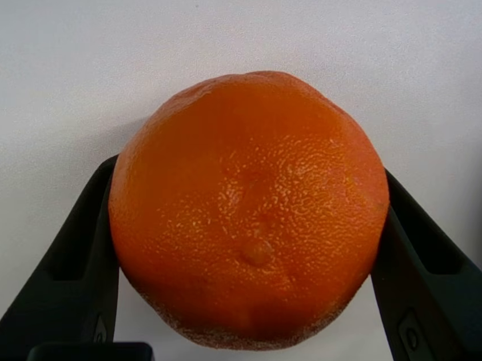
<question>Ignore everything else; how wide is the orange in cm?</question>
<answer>Approx. 6.0 cm.</answer>
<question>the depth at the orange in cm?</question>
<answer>Approx. 7.1 cm.</answer>
